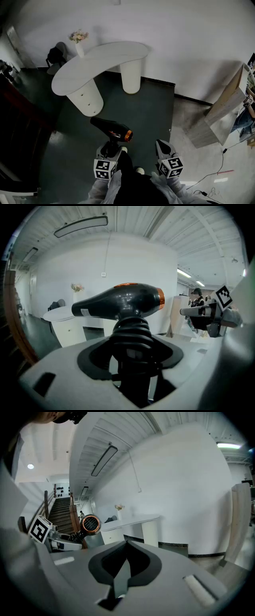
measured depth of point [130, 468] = 1.44 metres
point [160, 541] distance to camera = 1.24 metres
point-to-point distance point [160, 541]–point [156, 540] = 0.27 metres
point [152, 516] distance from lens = 1.12 metres
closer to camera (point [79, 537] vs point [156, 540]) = point [79, 537]
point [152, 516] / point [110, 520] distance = 1.62 metres
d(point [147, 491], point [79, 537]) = 1.37 metres
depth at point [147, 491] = 1.27 metres
